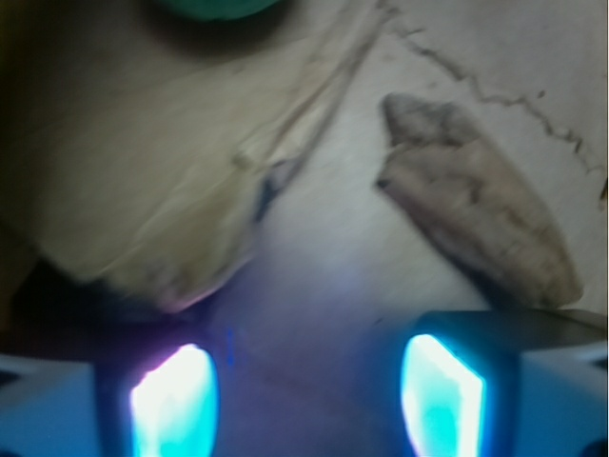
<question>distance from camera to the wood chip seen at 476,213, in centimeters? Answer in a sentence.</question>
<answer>The distance from the camera to the wood chip seen at 476,213 is 7.4 centimeters.</answer>
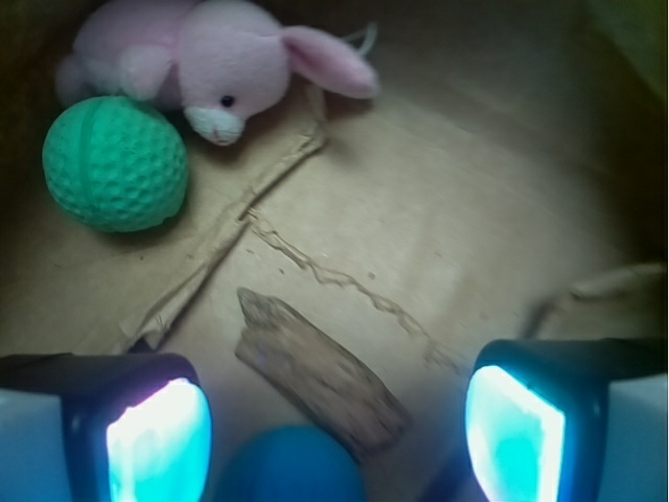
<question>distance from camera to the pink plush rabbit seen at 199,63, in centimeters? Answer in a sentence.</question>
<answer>The distance from the camera to the pink plush rabbit seen at 199,63 is 9.4 centimeters.</answer>
